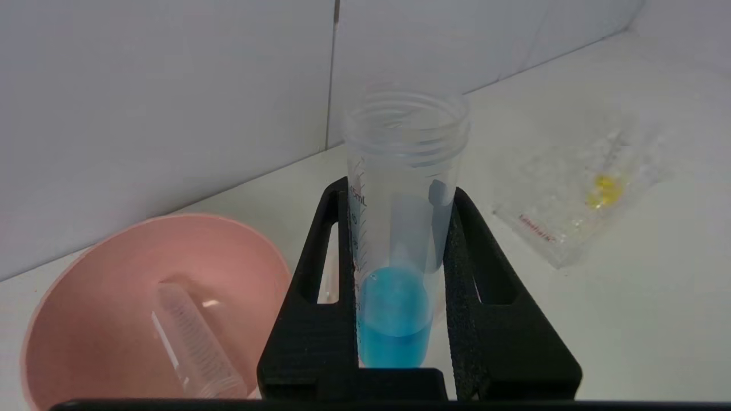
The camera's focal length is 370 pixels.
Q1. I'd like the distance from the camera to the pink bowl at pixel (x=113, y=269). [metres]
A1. 0.258 meters.

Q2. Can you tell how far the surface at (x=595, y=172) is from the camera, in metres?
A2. 0.476 meters.

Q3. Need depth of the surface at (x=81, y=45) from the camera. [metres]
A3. 0.219 meters.

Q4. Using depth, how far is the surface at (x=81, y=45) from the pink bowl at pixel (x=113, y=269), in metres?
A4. 0.147 meters.

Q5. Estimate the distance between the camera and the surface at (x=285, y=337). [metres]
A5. 0.072 meters.

